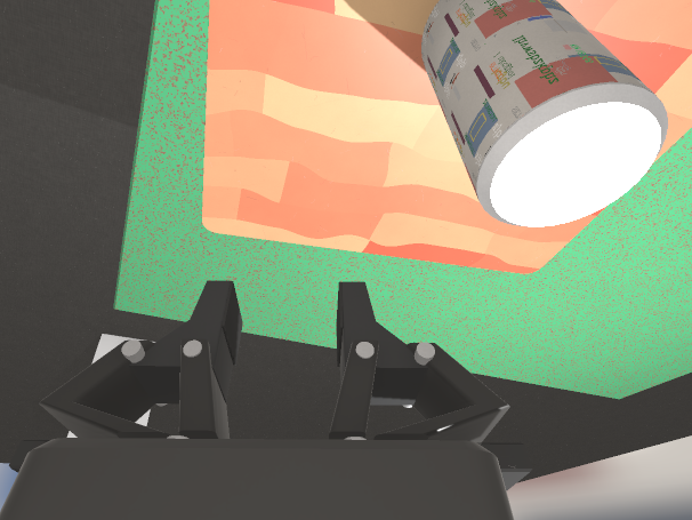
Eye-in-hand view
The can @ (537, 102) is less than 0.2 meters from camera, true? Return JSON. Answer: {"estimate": true}
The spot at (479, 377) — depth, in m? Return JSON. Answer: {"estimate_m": 2.484}
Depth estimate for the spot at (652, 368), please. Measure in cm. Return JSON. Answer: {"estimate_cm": 64.8}
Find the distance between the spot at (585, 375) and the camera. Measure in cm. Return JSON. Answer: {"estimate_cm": 65.3}
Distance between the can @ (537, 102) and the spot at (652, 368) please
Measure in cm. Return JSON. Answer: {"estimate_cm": 67.9}
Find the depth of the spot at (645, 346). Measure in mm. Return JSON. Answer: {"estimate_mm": 584}
